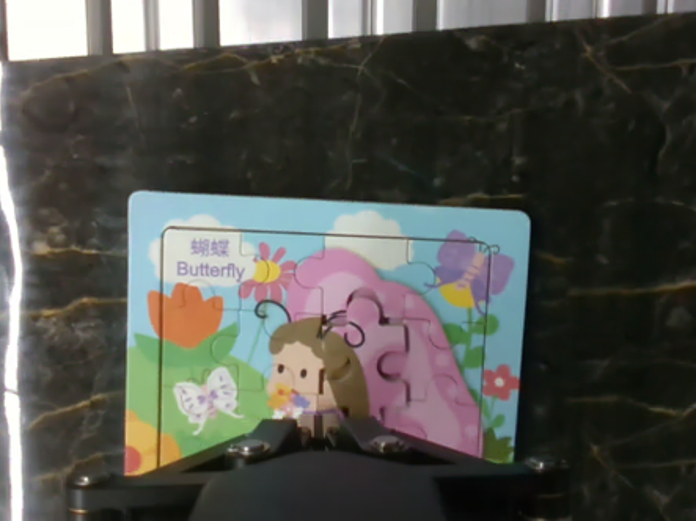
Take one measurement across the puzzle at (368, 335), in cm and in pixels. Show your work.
Actual span ~ 14.6 cm
Edges: (129, 332), (520, 338)
Span in pixels = sqrt((520 - 129)**2 + (338 - 332)**2) = 391 px
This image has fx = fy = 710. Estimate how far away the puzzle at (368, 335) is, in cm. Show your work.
Distance = focal length * actual span / span in pixels = 710 * 14.6 / 391 = 26.5 cm
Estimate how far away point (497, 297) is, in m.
0.26
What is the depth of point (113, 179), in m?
0.27
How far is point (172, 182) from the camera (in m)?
0.27
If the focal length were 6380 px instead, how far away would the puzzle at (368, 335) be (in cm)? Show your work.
Distance = focal length * actual span / span in pixels = 6380 * 14.6 / 391 = 238.2 cm
